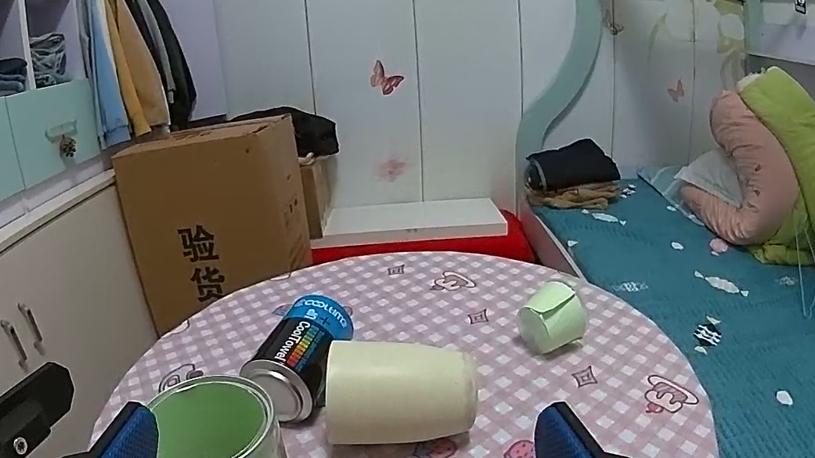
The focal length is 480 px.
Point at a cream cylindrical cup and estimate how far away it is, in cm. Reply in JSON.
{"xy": [386, 394], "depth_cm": 32.0}
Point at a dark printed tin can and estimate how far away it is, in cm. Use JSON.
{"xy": [290, 362], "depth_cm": 36.7}
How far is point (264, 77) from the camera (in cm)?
172.7
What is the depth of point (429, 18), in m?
1.585
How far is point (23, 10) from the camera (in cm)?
89.5
